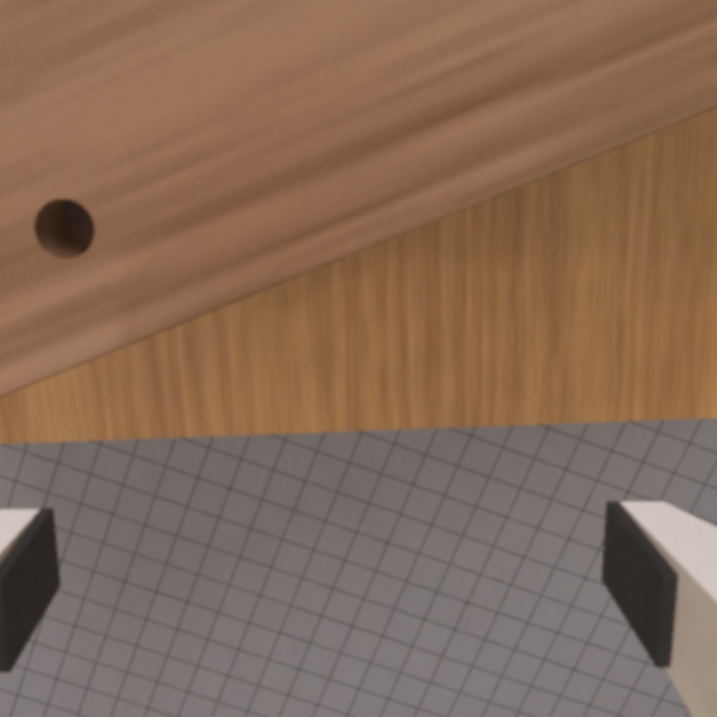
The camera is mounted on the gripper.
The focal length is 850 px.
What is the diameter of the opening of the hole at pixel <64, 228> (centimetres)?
1.1
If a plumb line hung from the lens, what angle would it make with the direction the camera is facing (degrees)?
16
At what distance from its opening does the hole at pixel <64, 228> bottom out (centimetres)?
1.8
